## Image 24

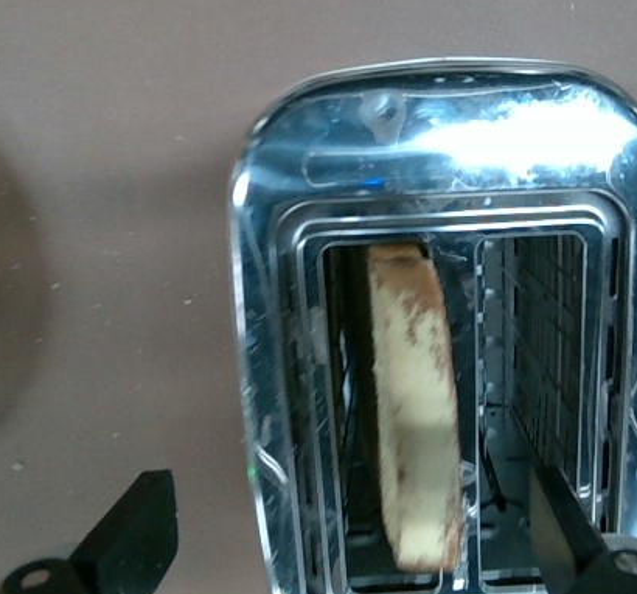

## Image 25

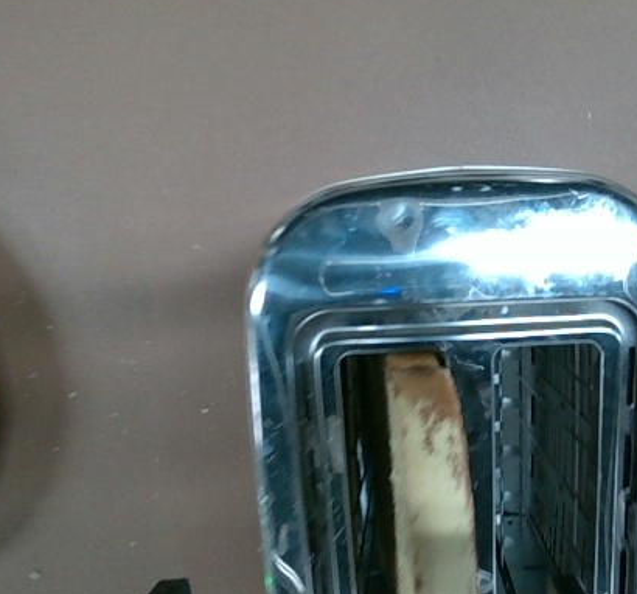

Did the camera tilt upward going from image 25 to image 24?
no
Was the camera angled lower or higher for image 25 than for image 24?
higher
